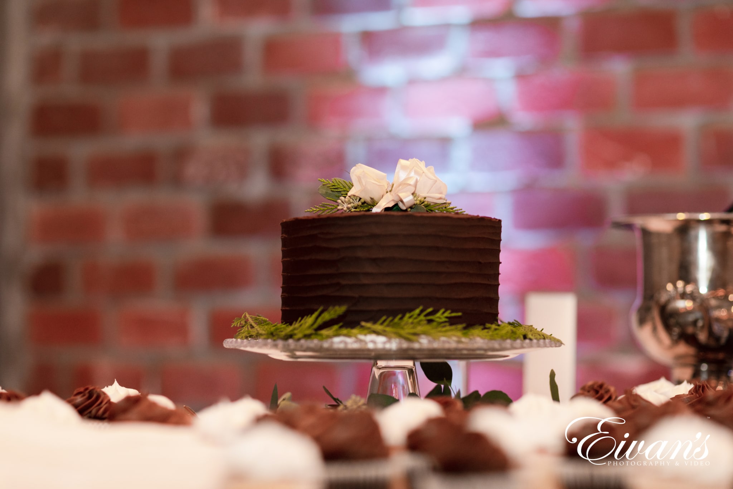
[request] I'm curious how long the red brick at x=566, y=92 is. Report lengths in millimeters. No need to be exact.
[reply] 171 mm
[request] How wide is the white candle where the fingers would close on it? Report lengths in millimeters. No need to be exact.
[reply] 64 mm
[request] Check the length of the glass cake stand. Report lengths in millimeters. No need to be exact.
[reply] 316 mm
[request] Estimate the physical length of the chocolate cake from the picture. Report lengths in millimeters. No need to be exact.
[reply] 219 mm
